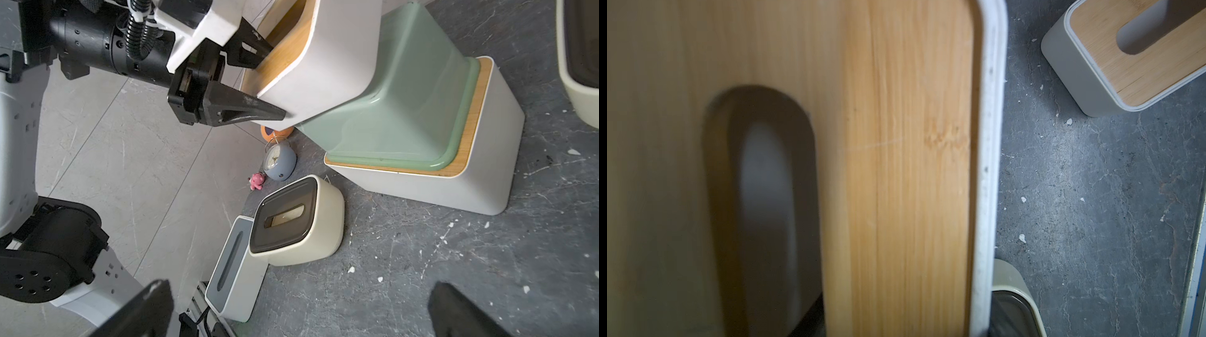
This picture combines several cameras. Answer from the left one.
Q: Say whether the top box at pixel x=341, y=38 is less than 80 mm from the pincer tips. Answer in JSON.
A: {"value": false}
